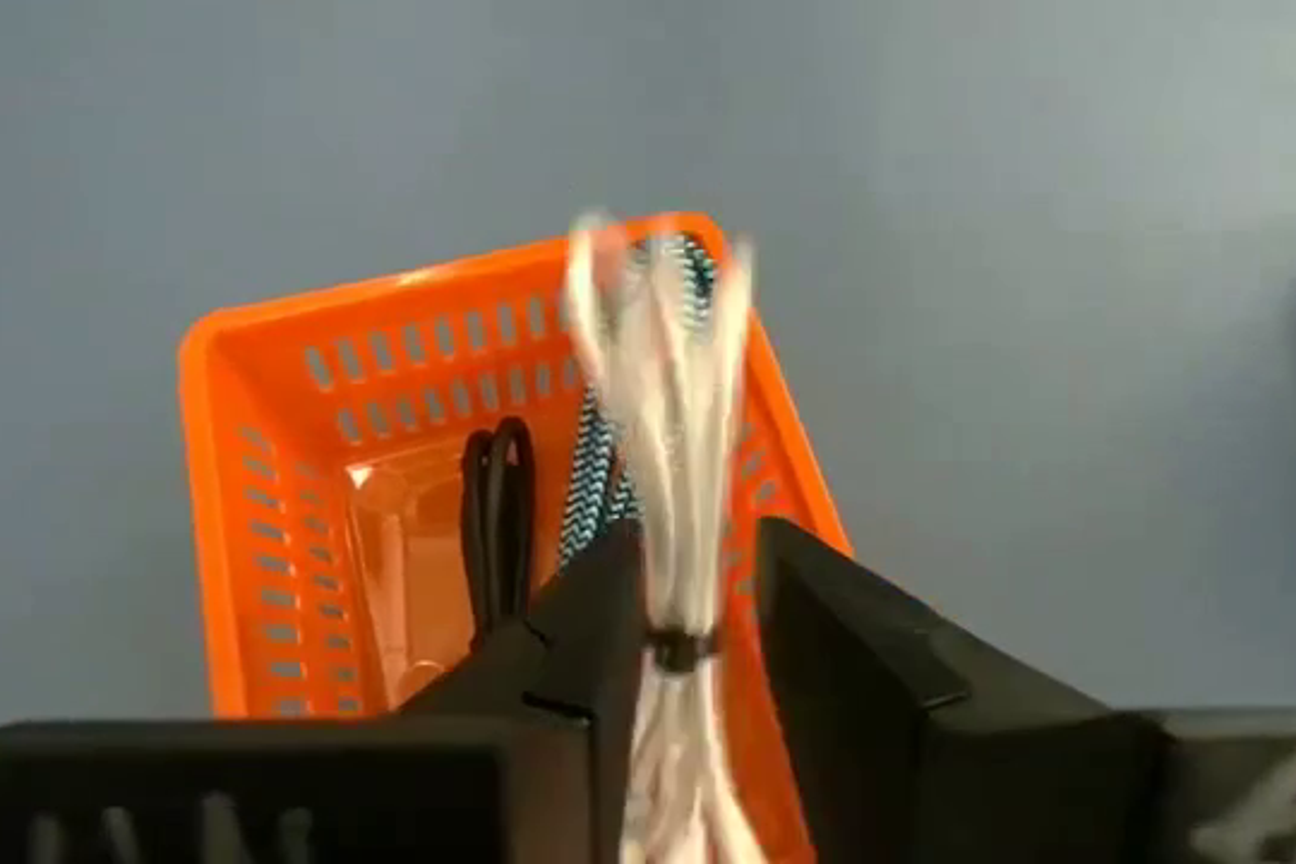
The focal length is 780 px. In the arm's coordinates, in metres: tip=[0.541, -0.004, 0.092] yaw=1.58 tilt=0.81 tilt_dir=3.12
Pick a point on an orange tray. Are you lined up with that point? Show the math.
Orange tray: at (310, 457)
Spot straight below the gripper: (716, 560)
Offset right in the picture ≈ -0.083 m
Offset up in the picture ≈ 0.039 m
Picture right, in the arm's axes = (cos(yaw), sin(yaw)) = (cos(1.58), sin(1.58)) = (-0.009, 1.000)
Picture up, in the arm's axes = (-sin(yaw), cos(yaw)) = (-1.000, -0.009)
Move = offset right × picture right + offset up × picture up = -0.083 × (-0.009, 1.000) + 0.039 × (-1.000, -0.009) = (-0.038, -0.083) m
New position = tip + move = (0.541, -0.004) + (-0.038, -0.083) = (0.503, -0.087) m
Length of the move = √((-0.038)² + (-0.083)²) = 0.091 m
Lined up (within 0.02 m)? 0.091 ≥ 0.02, so no
